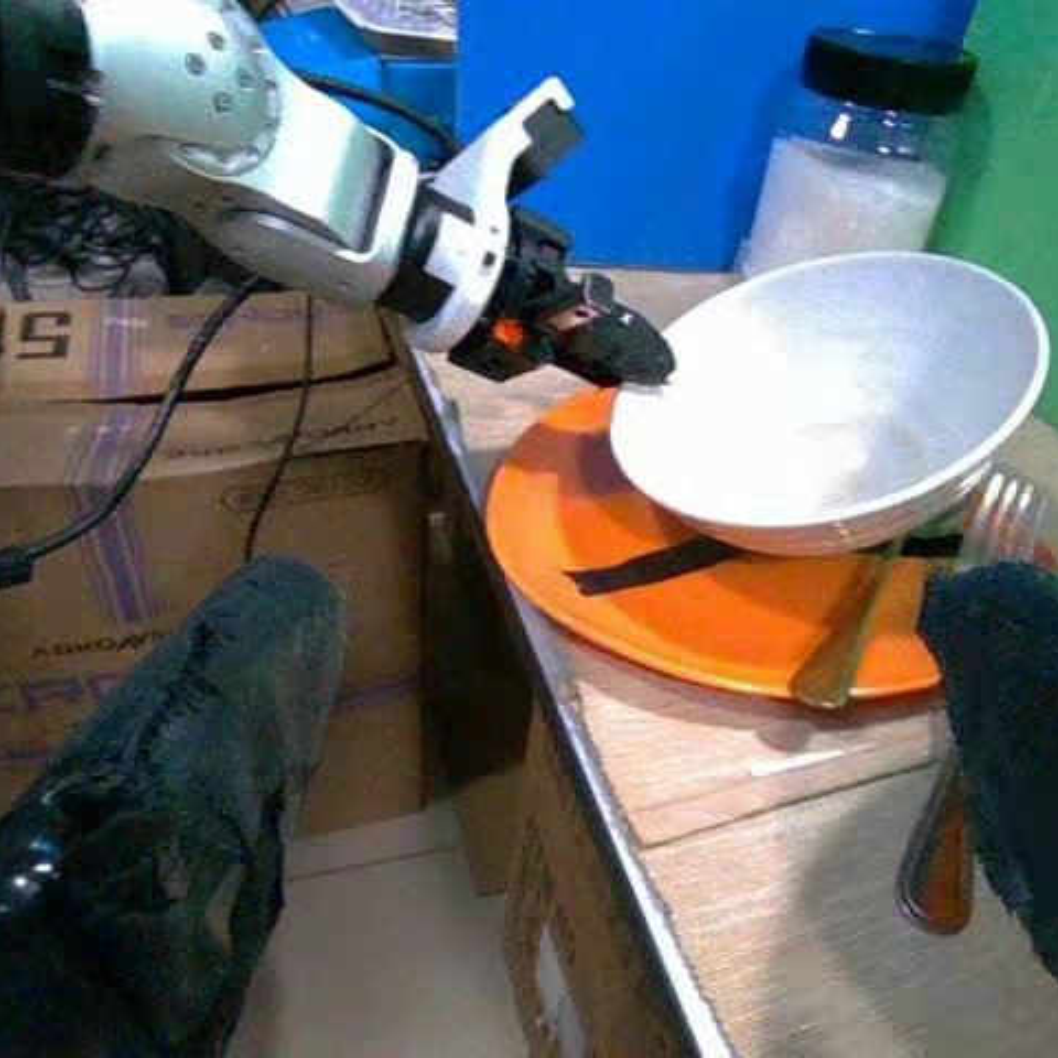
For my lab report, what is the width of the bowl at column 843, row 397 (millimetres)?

151

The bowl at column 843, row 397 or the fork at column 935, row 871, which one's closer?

fork

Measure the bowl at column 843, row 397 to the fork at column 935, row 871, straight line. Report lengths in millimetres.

207

